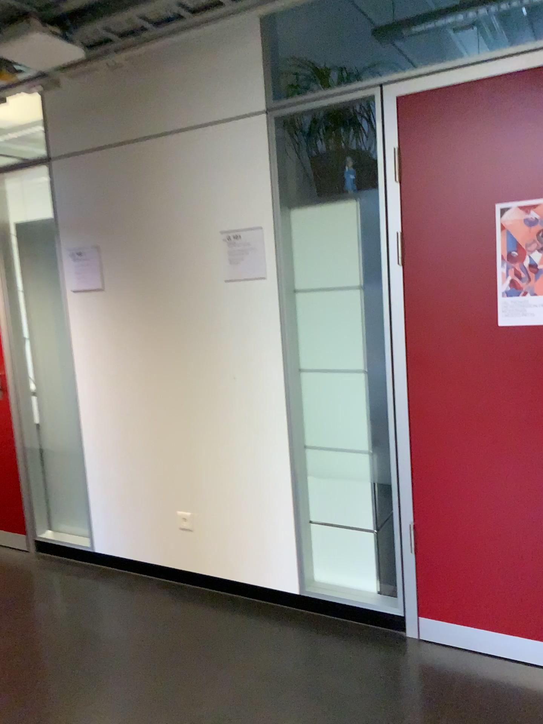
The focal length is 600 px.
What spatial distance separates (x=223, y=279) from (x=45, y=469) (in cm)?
172

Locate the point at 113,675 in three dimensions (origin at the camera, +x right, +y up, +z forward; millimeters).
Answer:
(-604, -1238, 2320)

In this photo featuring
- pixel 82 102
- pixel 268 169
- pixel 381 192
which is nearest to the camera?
pixel 381 192

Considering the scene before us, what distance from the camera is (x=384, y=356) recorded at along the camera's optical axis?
7.64 ft

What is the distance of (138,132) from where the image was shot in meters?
2.76

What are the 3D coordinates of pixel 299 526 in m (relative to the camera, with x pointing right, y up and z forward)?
(0.13, -0.77, 2.71)

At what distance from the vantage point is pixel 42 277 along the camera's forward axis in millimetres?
3383

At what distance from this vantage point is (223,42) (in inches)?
97.6

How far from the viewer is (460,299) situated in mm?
2174

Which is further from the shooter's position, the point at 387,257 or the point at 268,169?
the point at 268,169

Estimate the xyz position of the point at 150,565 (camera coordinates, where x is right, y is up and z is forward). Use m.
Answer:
(-0.62, -1.09, 3.10)

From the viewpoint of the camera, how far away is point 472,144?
208 cm

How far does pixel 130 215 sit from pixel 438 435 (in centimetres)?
171

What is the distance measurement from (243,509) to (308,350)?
2.61 ft

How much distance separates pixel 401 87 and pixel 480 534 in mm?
1655

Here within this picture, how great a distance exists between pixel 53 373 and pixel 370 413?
1878mm

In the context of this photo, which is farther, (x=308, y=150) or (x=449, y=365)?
(x=308, y=150)

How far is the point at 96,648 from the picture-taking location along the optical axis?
2.51 m

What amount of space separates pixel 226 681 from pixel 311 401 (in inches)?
45.0

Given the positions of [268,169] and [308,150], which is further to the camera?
[308,150]

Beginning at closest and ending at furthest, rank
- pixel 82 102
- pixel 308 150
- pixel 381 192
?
pixel 381 192, pixel 308 150, pixel 82 102

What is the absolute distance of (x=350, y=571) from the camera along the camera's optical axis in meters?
2.67

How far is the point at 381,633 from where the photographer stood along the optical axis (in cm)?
247
